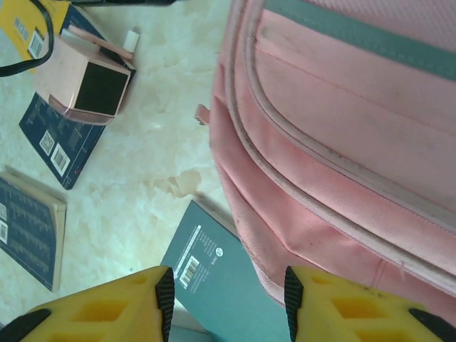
If you traced a finger across the picture starting from its right side, would it hit the barcode seen at column 190, row 268 after the book seen at column 32, row 213?
1: no
2: yes
1: no
If the photo were cut vertically halfway between the book seen at column 32, row 213 and the barcode seen at column 190, row 268, would the barcode seen at column 190, row 268 be on the left or right piece?
1: left
2: right
2: right
If this photo were converted to a disparity image with closer points shown lighter, which would be darker, the barcode seen at column 190, row 268 or the book seen at column 32, row 213?
1: the barcode
2: the book
2: the book
Would an on-camera flash light the book seen at column 32, row 213 less strongly than the barcode seen at column 190, row 268?
1: no
2: yes
2: yes
